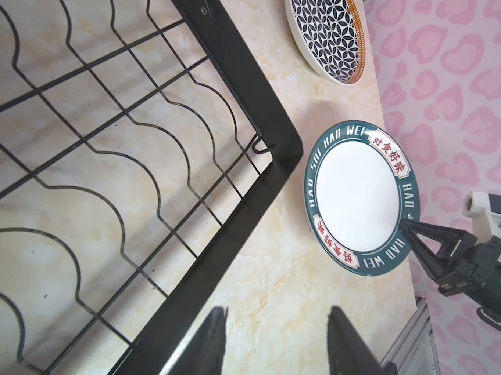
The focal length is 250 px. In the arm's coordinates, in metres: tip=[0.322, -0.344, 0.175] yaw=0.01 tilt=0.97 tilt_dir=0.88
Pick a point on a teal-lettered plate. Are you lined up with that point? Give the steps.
Teal-lettered plate: at (354, 196)
Going straight down, the gripper lands at: (151, 275)
Gap right in the image ≈ 0.245 m
Gap up in the image ≈ 0.082 m
Image right, in the arm's axes = (cos(yaw), sin(yaw)) = (cos(0.01), sin(0.01)) = (1.000, 0.010)
Image up, in the arm's axes = (-sin(yaw), cos(yaw)) = (-0.010, 1.000)
Move = gap right * image right + gap up * image up = 0.245 * (1.000, 0.010) + 0.082 * (-0.010, 1.000) = (0.244, 0.084) m
New position = tip + move = (0.322, -0.344) + (0.244, 0.084) = (0.566, -0.260) m
Length of the move = sqrt(0.244^2 + 0.084^2) = 0.258 m
Lined up (within 0.02 m)? 0.258 >= 0.02, so no
